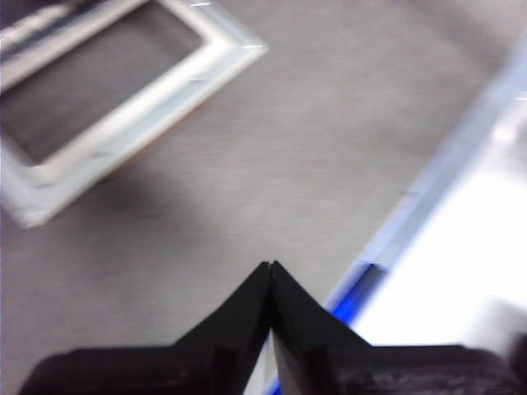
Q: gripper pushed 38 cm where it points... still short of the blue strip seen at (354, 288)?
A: no
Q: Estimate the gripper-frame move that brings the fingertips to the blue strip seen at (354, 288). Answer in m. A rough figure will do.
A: right: 0.08 m, down: 0.14 m and forward: 0.21 m
